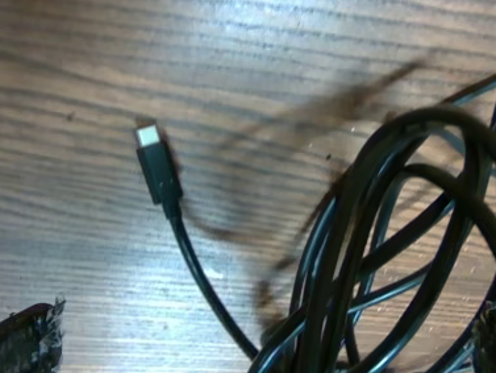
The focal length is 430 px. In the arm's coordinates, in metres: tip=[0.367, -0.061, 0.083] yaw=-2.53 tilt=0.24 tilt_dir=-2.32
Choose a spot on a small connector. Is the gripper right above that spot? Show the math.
Small connector: pixel (154, 150)
Spot straight below the gripper: (220, 175)
Gap right in the picture: about -0.025 m
Gap up in the picture: about 0.013 m
Picture right, in the arm's axes = (cos(yaw), sin(yaw)) = (cos(-2.53), sin(-2.53)) = (-0.819, -0.574)
Picture up, in the arm's axes = (-sin(yaw), cos(yaw)) = (0.574, -0.819)
Move = gap right * picture right + gap up * picture up = -0.025 * (-0.819, -0.574) + 0.013 * (0.574, -0.819) = (0.028, 0.004) m
Target = tip + move = (0.367, -0.061) + (0.028, 0.004) = (0.395, -0.057) m
Length of the move = sqrt(0.028^2 + 0.004^2) = 0.028 m
Lined up (within 0.02 m)? 0.028 >= 0.02, so no
